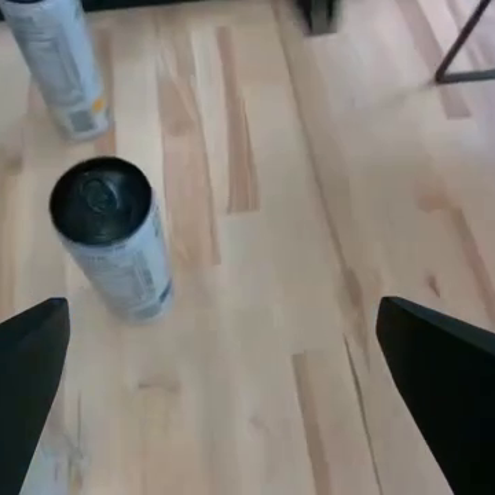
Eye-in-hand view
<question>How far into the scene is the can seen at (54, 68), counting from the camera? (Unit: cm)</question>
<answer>35.4 cm.</answer>
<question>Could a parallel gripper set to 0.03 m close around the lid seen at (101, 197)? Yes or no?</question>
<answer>No.</answer>
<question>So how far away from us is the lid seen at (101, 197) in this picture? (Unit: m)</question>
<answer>0.237 m.</answer>
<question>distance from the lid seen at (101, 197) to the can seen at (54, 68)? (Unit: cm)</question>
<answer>17.5 cm.</answer>
